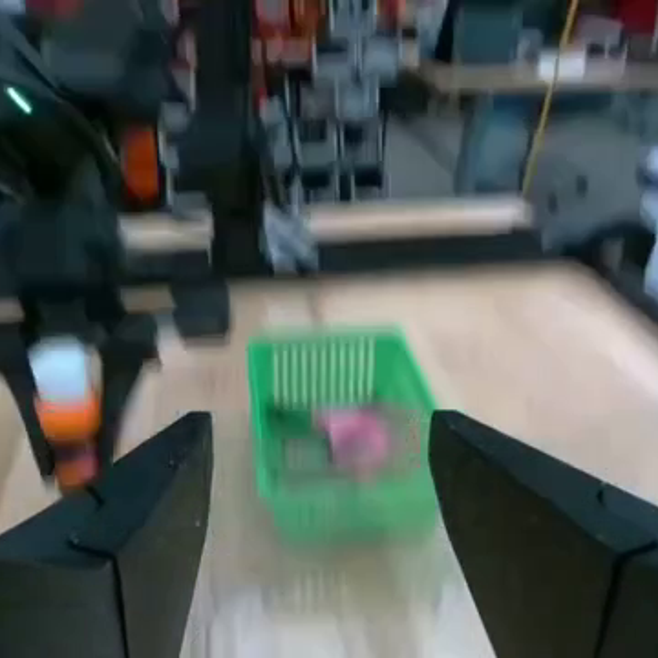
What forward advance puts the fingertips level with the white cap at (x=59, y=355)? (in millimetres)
185 mm.

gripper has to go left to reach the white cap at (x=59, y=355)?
Yep.

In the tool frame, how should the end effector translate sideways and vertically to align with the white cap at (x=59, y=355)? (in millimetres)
116 mm to the left / 63 mm down.

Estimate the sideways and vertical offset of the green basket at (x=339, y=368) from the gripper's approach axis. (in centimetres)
4.5 cm to the right / 12.2 cm down.

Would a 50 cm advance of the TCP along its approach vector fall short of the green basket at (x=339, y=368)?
Nope.

